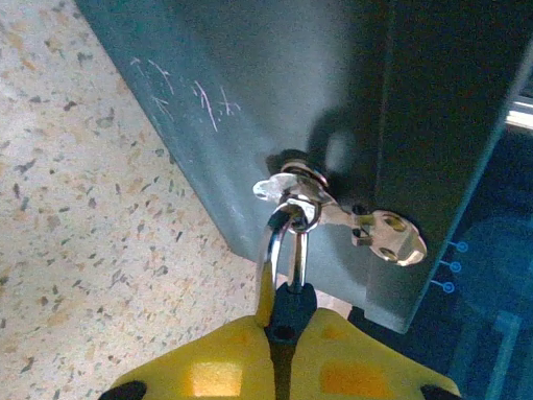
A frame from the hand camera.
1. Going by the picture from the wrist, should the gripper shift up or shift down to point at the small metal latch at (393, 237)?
Up
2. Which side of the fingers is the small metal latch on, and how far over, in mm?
Right by 23 millimetres
